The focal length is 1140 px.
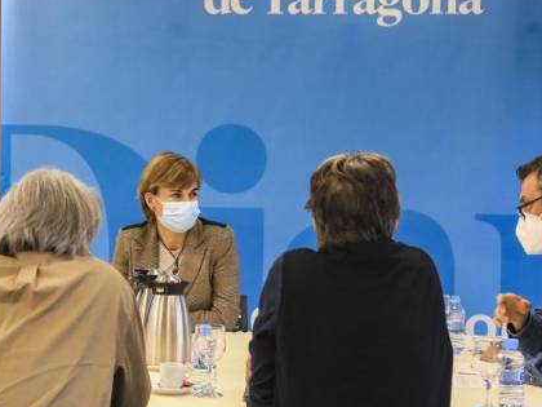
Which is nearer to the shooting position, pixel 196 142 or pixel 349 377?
pixel 349 377

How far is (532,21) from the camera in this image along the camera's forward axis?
5363mm

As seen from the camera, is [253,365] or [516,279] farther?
[516,279]

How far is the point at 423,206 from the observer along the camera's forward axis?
5.45 m

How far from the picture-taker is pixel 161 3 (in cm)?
545

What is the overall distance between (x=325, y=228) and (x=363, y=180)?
136 millimetres

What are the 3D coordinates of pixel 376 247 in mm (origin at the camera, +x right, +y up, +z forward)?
(227, -95, 2497)

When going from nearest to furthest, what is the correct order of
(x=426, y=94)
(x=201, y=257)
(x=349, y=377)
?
(x=349, y=377) < (x=201, y=257) < (x=426, y=94)

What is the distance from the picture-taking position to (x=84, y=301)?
2498 millimetres

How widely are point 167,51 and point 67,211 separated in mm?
2936

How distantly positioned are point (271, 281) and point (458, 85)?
309cm

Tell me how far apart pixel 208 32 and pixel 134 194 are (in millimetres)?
855

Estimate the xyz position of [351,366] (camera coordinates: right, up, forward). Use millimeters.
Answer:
(169, -343, 2418)

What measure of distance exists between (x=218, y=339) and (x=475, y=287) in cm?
249

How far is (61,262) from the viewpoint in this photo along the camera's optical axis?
2.57m

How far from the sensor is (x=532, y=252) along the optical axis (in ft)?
11.9

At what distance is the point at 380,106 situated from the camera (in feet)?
17.8

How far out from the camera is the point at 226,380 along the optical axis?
315cm

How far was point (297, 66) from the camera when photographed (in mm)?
5439

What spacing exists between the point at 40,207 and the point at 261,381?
66cm

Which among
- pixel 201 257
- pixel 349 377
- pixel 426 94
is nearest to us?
pixel 349 377

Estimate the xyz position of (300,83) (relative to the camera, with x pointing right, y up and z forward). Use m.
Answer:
(0.14, 0.57, 5.45)

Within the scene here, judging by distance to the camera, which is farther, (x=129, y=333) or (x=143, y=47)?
(x=143, y=47)
